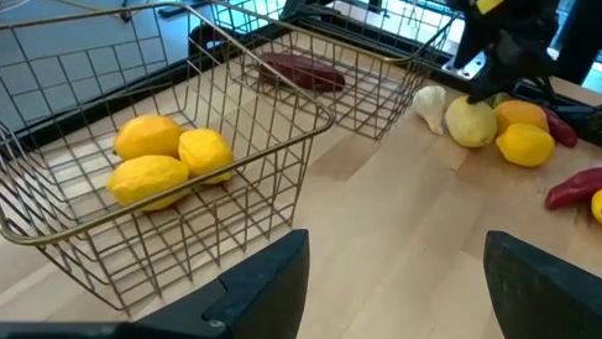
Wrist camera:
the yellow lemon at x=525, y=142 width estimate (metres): 0.06
